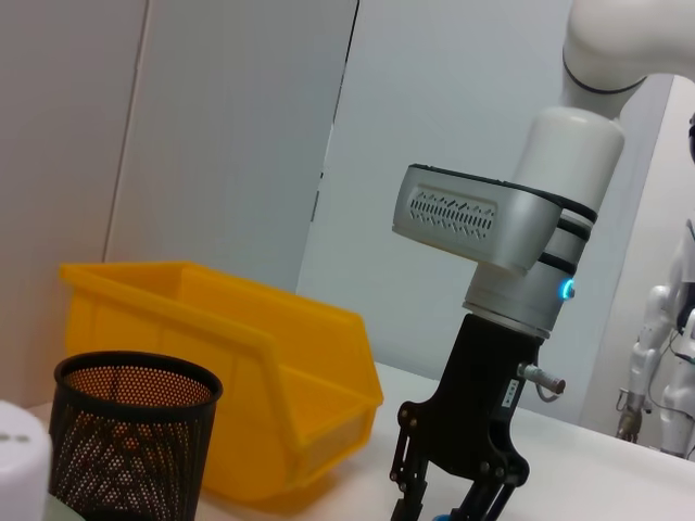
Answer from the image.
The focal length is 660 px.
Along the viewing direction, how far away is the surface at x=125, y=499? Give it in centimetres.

31.4 cm.

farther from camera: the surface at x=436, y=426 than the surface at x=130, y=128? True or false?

False.

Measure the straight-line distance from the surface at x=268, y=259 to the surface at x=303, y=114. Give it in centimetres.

18.4 cm.

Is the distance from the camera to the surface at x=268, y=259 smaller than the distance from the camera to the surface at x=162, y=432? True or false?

False.

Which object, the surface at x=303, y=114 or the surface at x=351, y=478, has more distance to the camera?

The surface at x=303, y=114.

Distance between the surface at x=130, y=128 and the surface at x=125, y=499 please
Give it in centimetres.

32.6 cm.

